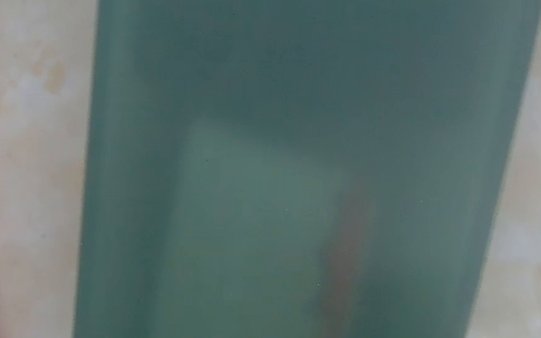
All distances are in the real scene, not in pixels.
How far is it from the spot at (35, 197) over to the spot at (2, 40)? ~3.5 cm
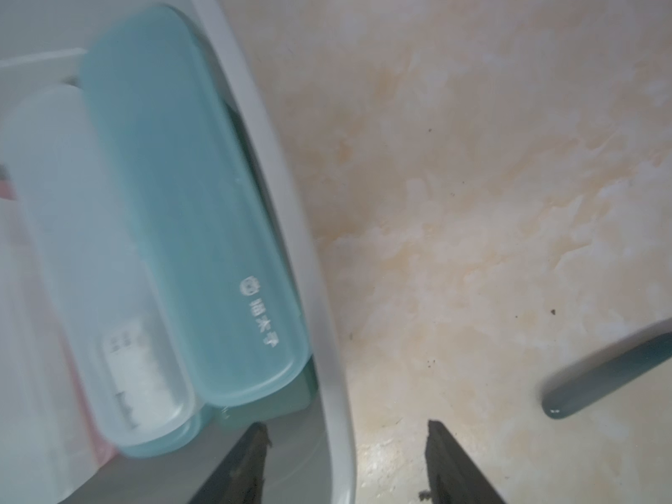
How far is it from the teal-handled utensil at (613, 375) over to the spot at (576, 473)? ~6.5 cm
